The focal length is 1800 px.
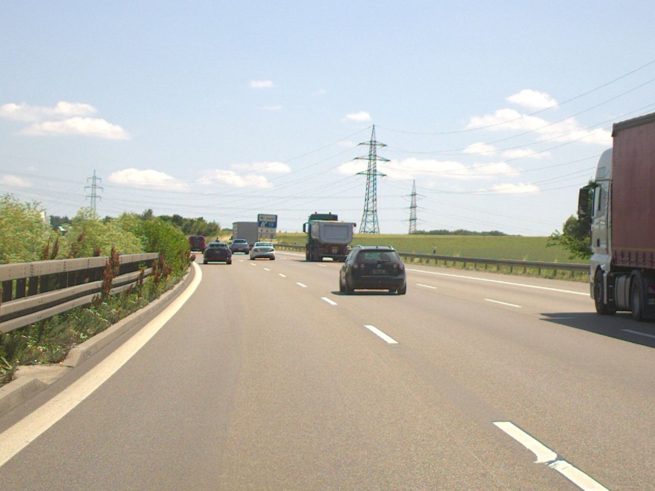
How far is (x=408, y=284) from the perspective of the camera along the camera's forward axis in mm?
51517

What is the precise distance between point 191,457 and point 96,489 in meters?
1.77

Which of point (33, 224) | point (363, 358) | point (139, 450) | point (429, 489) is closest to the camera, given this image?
point (429, 489)

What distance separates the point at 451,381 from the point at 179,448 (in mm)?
7439

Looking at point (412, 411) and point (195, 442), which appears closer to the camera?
point (195, 442)

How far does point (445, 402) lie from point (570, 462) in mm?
4796

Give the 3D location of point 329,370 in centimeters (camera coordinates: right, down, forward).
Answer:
(3, 152, 2197)

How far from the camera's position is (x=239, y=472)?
12209 mm

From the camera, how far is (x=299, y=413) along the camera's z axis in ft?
54.3

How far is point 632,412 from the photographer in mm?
16947

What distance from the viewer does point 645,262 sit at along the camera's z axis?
36062 millimetres

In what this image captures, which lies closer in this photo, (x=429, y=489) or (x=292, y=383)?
(x=429, y=489)

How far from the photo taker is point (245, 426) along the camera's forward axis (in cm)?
1541

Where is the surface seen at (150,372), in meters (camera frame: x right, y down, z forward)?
(-2.12, 1.52, 21.53)

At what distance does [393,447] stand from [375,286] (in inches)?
1486

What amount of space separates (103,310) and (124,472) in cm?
1788

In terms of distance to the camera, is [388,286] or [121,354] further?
[388,286]

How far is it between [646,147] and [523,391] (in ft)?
58.5

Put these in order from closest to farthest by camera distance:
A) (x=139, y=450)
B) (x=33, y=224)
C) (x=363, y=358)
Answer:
(x=139, y=450), (x=363, y=358), (x=33, y=224)

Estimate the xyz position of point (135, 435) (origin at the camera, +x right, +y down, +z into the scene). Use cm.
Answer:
(-155, 152, 1455)

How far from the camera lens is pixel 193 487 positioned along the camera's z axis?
451 inches

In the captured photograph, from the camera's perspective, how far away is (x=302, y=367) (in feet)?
74.2

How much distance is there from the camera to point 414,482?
38.3 feet
